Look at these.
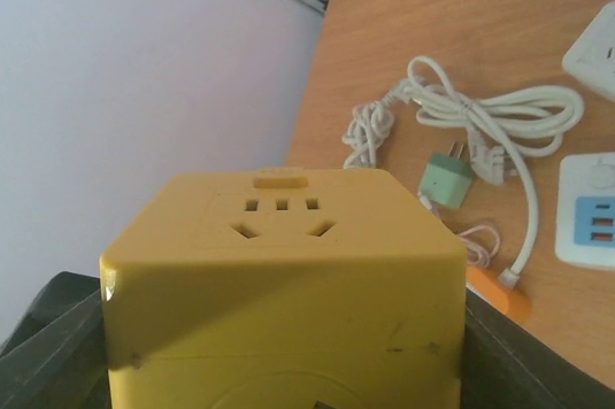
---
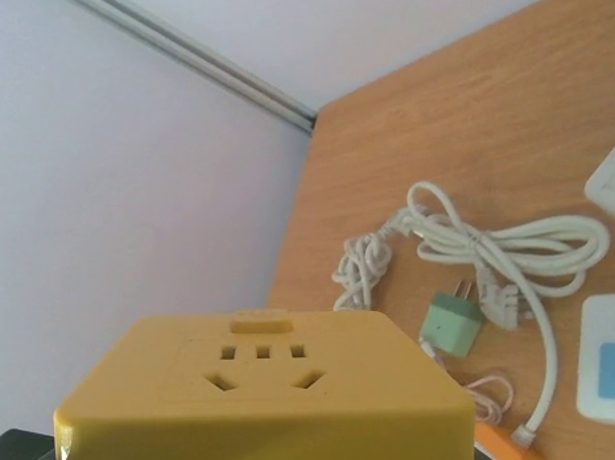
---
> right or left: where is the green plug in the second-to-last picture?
right
